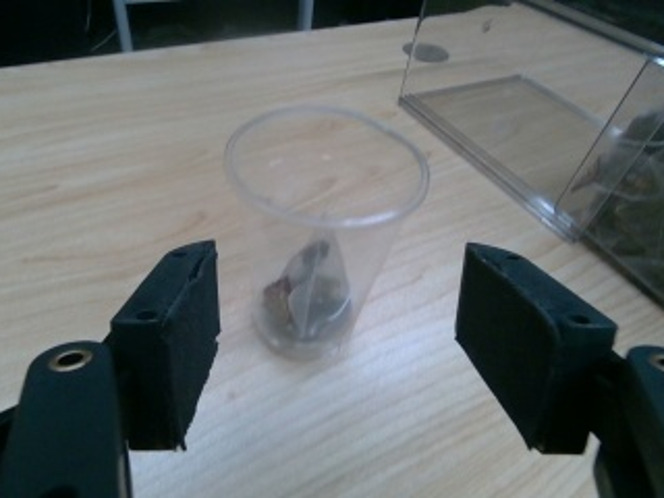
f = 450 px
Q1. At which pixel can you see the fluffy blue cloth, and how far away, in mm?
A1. not in view

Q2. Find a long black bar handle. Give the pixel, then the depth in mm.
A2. not in the image

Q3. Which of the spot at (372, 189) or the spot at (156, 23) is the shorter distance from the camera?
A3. the spot at (372, 189)

